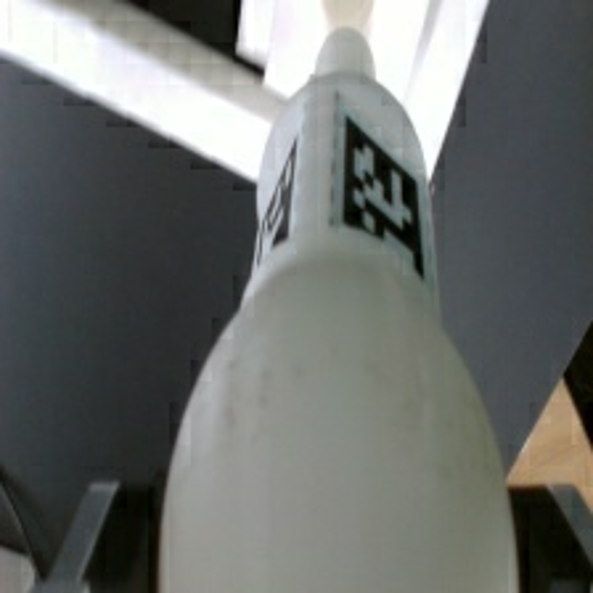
Seen from the camera, of the point at 340,461 and the point at 152,176 the further one is the point at 152,176.
From the viewpoint of this photo, the point at 112,300 is 0.280 meters away.
Between the point at 536,385 and the point at 496,181, the more distant from the lens is the point at 536,385.
